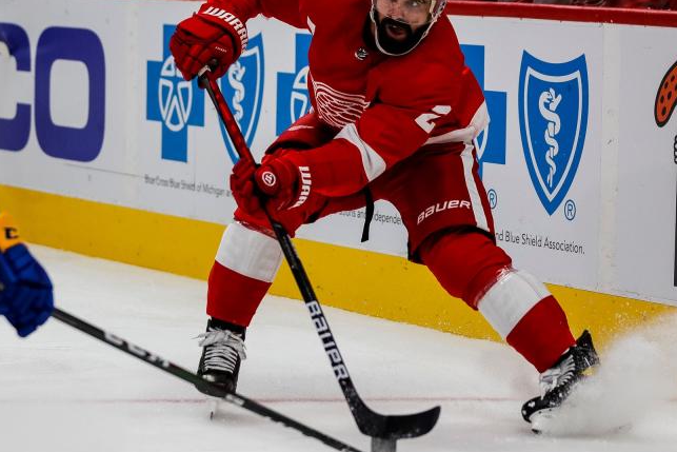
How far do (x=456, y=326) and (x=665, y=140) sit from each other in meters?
1.33

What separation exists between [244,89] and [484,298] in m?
3.63

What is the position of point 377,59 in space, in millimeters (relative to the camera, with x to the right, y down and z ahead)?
(87, -372, 7142)

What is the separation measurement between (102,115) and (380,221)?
211 cm

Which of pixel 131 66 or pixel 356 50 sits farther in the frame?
pixel 131 66

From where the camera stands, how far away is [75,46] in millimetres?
11834

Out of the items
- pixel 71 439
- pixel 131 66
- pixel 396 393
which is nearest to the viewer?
pixel 71 439

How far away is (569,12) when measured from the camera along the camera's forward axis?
876 centimetres

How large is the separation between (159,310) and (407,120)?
3.20 meters

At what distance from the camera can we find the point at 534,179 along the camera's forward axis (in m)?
8.91

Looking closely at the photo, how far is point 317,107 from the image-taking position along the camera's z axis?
7492 millimetres

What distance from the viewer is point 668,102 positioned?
26.9 ft

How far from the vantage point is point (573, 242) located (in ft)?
28.5

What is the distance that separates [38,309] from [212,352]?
2360mm

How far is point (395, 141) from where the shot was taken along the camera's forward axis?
6.76 metres

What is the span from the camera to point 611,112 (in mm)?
8498

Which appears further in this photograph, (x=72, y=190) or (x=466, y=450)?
(x=72, y=190)

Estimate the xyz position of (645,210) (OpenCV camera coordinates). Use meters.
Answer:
(0.80, -0.04, 8.30)

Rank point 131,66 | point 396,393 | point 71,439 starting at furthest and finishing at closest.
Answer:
point 131,66, point 396,393, point 71,439

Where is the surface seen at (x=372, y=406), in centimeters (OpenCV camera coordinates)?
(8, 43, 764)

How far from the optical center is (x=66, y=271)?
11.2 metres

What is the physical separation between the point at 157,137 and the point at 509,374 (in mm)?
3189
